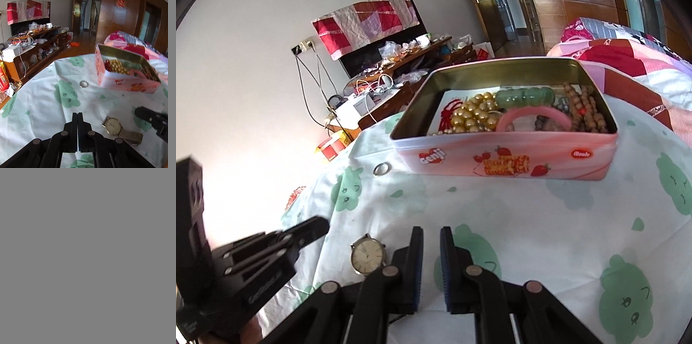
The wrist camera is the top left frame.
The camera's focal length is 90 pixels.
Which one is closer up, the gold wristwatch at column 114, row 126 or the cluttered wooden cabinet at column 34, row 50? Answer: the gold wristwatch
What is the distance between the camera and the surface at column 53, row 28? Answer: about 116.9 cm
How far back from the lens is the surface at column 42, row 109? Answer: about 13.6 cm
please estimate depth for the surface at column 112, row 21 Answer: about 220.5 cm
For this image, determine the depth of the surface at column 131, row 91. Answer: about 21.3 cm
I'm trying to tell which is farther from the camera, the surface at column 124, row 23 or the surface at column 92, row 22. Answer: the surface at column 92, row 22
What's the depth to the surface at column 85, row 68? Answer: about 24.2 cm
